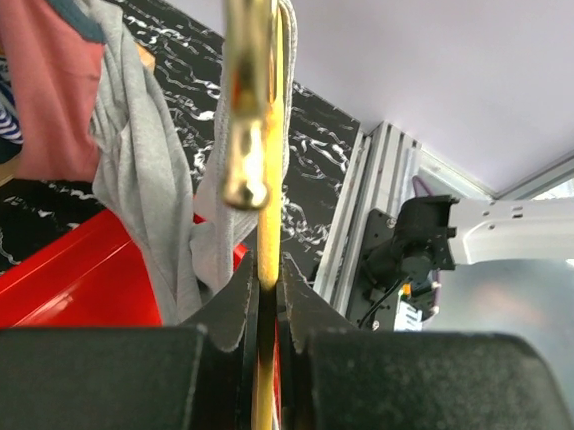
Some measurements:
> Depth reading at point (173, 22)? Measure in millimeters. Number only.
619
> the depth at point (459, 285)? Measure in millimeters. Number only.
630
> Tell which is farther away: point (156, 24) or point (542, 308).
point (542, 308)
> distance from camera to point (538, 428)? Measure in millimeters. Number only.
31
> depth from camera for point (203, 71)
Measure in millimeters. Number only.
598
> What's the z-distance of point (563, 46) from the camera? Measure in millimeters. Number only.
559
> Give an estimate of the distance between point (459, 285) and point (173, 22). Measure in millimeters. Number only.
626
